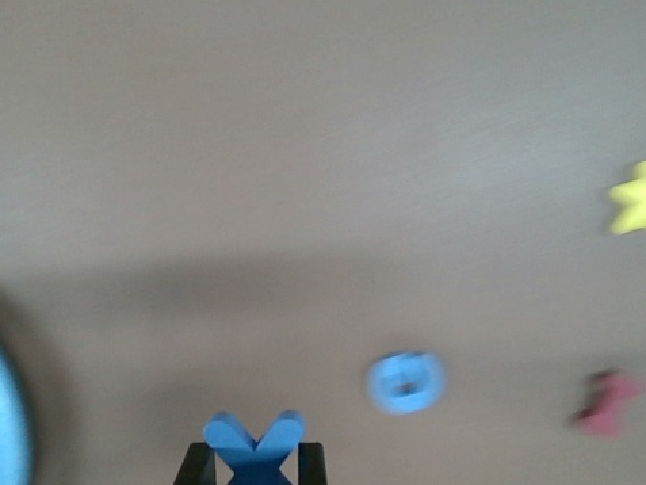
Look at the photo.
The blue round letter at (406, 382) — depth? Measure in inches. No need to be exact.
11 in
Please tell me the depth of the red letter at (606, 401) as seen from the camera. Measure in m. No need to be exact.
0.28 m
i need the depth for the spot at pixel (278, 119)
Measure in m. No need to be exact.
0.27 m
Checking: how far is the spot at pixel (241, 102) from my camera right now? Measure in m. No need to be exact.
0.28 m
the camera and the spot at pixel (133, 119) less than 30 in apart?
yep
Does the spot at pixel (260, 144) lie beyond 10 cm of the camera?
yep
